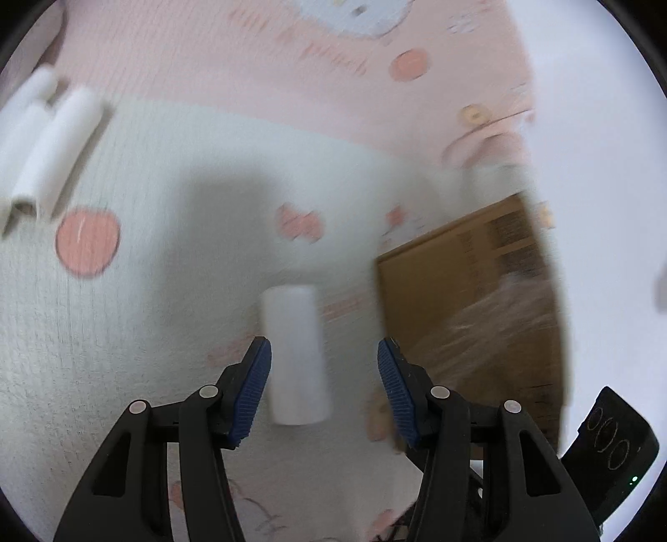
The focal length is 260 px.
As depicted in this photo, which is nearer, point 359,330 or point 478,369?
point 478,369

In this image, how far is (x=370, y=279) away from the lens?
0.315m

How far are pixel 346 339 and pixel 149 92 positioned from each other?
36.4cm

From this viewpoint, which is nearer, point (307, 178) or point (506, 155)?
point (307, 178)

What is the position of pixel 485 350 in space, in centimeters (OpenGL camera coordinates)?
(13.6, -6.5, -18.8)

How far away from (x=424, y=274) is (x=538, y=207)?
366 millimetres

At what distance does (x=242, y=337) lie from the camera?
21.0 cm

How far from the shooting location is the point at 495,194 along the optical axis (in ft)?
1.409

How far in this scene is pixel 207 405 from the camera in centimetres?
6.8

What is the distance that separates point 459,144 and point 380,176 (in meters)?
0.247

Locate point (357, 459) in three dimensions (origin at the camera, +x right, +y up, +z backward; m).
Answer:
(0.031, -0.205, -0.233)

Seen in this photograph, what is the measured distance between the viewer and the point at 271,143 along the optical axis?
0.272 metres

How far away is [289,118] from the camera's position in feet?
0.951

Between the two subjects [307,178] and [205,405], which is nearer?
[205,405]

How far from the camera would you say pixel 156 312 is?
170 millimetres

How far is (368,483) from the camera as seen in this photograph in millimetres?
228

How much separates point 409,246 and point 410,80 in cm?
30.5

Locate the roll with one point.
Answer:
(297,355)
